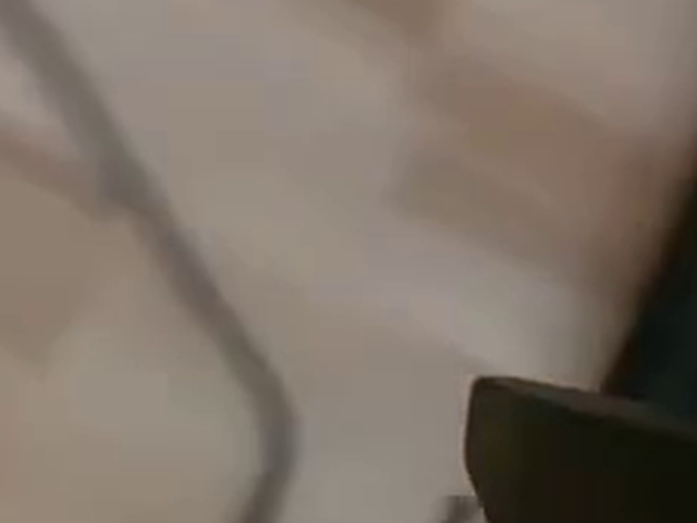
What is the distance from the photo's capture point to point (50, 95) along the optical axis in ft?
0.64

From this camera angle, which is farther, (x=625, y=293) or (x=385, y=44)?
(x=625, y=293)

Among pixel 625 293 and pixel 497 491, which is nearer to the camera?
pixel 497 491

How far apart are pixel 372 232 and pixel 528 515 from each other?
13.7 cm

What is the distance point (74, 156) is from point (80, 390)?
0.05 meters

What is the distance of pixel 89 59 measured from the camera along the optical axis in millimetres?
200

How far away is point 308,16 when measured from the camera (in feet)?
0.72

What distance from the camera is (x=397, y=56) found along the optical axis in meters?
0.23

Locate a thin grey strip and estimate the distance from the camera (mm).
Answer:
(28, 41), 194 mm

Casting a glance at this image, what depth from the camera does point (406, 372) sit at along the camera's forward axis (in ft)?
0.78

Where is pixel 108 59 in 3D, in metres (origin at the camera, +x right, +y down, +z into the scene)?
(-0.050, -0.043, 0.201)

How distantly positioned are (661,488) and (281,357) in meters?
0.14

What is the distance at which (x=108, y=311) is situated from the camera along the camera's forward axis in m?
0.20

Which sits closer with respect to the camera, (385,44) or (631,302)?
(385,44)

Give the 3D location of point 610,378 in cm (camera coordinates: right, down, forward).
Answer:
(6.1, 2.8, 25.9)

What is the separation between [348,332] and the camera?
229 millimetres

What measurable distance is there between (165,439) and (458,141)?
0.10 metres

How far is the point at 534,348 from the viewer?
251 mm
